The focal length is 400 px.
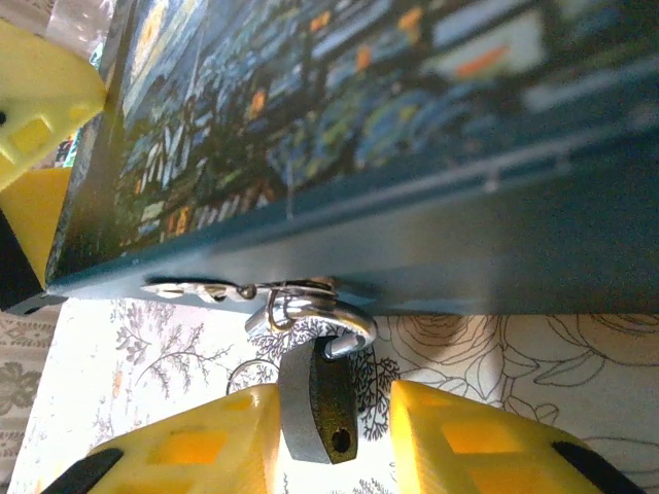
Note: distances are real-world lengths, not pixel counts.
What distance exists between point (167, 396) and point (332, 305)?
17.0 centimetres

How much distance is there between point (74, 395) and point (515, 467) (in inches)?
15.38

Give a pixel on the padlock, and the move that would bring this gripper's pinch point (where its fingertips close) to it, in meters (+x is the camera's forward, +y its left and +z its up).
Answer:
(321,407), offset (0.011, 0.004, -0.006)

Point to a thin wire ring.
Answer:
(239, 377)

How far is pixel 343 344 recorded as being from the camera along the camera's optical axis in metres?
0.102

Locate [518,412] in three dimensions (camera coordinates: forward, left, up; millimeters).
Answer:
(85, -40, -35)

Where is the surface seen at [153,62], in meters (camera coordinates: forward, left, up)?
(0.094, 0.042, 0.043)

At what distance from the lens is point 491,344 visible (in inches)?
3.65

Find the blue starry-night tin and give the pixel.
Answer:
(411,125)

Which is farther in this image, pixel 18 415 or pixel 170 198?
pixel 18 415

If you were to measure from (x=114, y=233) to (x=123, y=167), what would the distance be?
0.63 inches

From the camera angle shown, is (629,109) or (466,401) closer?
(629,109)

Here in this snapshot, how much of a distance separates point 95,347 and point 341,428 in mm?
302

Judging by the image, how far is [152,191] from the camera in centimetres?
7.5

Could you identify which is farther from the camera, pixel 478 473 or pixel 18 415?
pixel 18 415

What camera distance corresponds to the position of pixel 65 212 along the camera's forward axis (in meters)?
0.118

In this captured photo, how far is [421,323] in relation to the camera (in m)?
0.108

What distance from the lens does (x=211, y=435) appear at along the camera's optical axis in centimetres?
7.1

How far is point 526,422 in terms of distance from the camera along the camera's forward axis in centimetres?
6.9

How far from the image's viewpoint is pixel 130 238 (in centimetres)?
7.8
